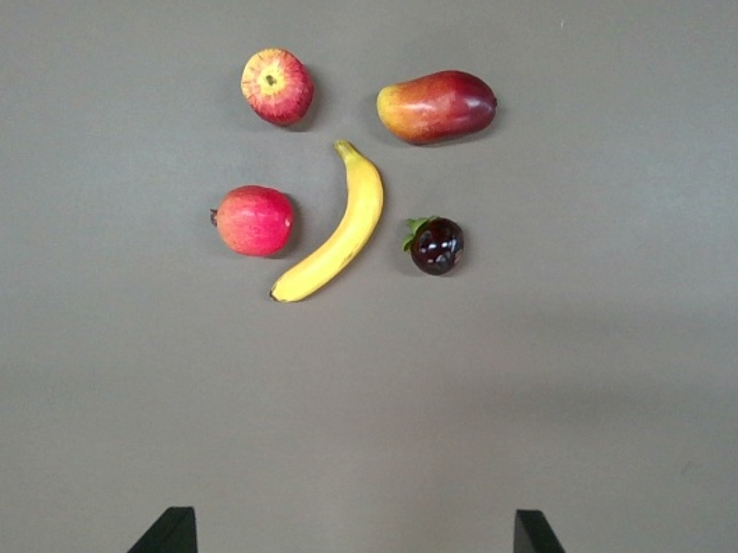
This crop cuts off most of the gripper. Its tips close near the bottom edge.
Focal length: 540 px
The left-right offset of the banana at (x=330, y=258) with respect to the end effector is 0.053 metres left.
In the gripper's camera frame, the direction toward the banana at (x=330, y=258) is up.
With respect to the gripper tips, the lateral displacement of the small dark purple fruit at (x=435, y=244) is 0.058 metres right.
